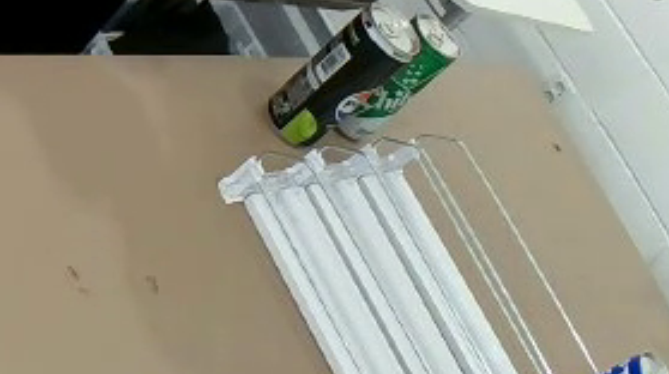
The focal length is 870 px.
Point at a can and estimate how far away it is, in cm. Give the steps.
Pixel: (375, 41)
Opposite edges: (279, 129), (405, 18)
Apparent span = √((405 - 279)² + (129 - 18)²) = 168 px
Real span ≈ 14.0 cm
Depth = focal length × real span / apparent span = 870 × 14.0 / 168 = 72.5 cm
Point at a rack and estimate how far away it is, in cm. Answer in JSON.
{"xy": [370, 231], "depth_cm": 73.6}
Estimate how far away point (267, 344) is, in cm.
59.9
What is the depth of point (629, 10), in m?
1.983
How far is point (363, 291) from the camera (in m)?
0.689
